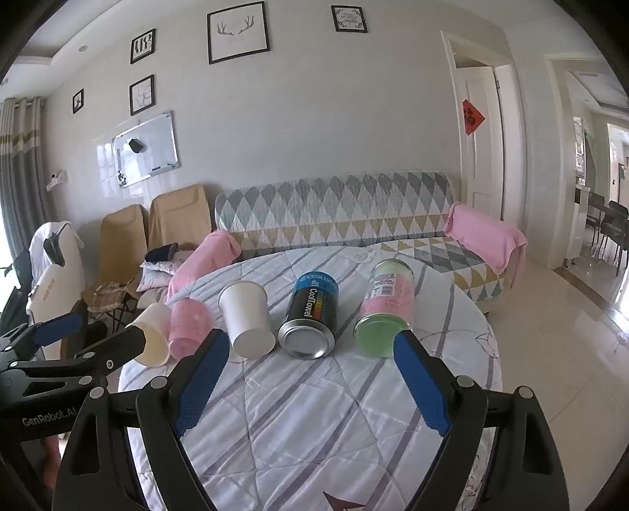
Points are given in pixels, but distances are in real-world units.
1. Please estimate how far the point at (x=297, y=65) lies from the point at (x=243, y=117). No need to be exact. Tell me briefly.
20 inches or so.
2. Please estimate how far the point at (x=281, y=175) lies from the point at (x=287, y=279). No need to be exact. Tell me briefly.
46 inches or so.
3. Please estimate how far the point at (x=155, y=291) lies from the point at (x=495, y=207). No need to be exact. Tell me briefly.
120 inches or so.
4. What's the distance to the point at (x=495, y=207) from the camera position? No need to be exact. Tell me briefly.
Close to 77 inches.
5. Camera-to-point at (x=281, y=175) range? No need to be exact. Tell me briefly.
57 inches.
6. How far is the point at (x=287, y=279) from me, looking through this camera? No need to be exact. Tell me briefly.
18 inches from the camera.
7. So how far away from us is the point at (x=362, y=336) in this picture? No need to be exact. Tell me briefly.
Estimated at 10 inches.
